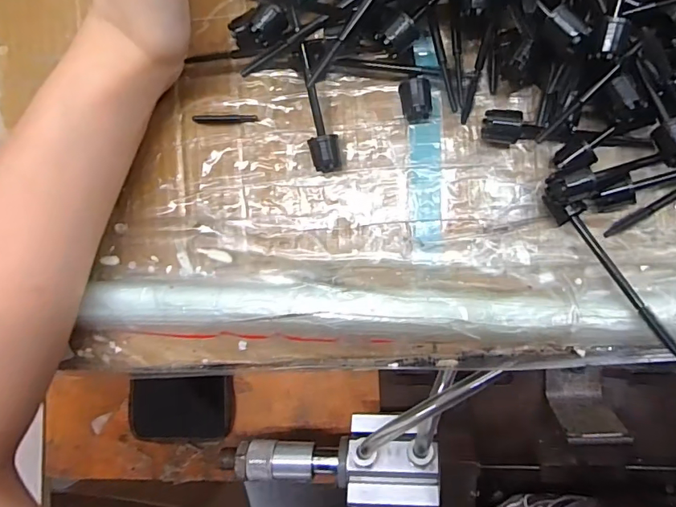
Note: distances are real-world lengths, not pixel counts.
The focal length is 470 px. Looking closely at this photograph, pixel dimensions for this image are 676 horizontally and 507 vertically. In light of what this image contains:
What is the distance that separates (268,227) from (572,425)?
0.665 ft

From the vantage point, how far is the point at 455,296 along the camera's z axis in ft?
0.68

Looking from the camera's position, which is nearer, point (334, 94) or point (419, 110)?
point (419, 110)

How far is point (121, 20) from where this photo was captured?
199mm

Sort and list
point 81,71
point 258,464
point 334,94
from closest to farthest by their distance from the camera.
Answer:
point 81,71 < point 334,94 < point 258,464

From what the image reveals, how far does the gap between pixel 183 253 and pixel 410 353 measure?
12.4 centimetres

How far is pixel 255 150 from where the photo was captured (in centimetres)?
24.3

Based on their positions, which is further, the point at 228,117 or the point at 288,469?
the point at 288,469

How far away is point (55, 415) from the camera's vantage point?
399mm

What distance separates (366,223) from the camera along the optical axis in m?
0.23

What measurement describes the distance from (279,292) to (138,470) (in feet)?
0.84

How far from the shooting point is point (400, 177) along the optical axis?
0.23 m

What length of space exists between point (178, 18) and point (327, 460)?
0.827 feet

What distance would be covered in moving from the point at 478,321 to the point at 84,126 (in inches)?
7.36

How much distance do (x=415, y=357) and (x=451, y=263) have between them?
0.161ft

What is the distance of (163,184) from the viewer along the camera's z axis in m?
0.25

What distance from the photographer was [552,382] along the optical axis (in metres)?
0.29

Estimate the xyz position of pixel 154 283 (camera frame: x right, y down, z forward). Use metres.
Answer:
(-0.089, 0.015, 0.238)

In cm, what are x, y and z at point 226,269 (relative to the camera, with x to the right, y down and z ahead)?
(-5.5, 0.8, 23.8)

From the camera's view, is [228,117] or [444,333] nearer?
[444,333]

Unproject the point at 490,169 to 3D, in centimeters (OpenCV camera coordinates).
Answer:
(7.5, -4.1, 22.4)

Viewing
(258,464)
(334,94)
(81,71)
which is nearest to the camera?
(81,71)

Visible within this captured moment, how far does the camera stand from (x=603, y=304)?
0.20m
